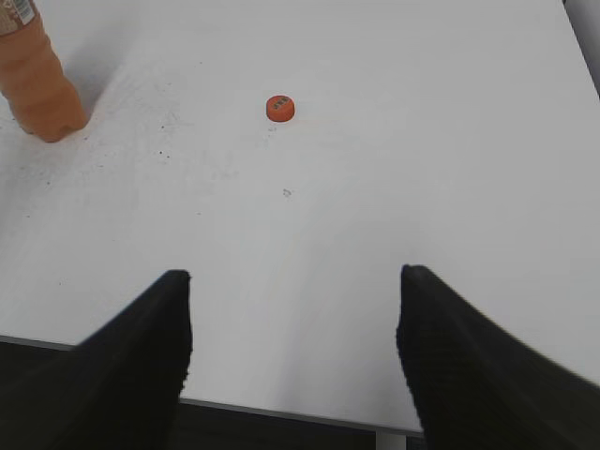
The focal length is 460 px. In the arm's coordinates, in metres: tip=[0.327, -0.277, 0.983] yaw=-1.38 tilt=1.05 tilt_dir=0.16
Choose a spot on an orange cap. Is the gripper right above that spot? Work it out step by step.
Orange cap: at (279, 105)
Spot straight below the gripper: (279, 446)
Gap right in the picture ≈ -0.001 m
Gap up in the picture ≈ 0.309 m
Picture right, in the arm's axes = (cos(yaw), sin(yaw)) = (cos(-1.38), sin(-1.38)) = (0.190, -0.982)
Picture up, in the arm's axes = (-sin(yaw), cos(yaw)) = (0.982, 0.190)
Move = gap right · picture right + gap up · picture up = -0.001 · (0.190, -0.982) + 0.309 · (0.982, 0.190) = (0.303, 0.060) m
Goal = tip + move = (0.327, -0.277) + (0.303, 0.060) = (0.630, -0.217) m
Length of the move = √(0.303² + 0.060²) = 0.309 m
Lined up (within 0.02 m)? 0.309 ≥ 0.02, so no
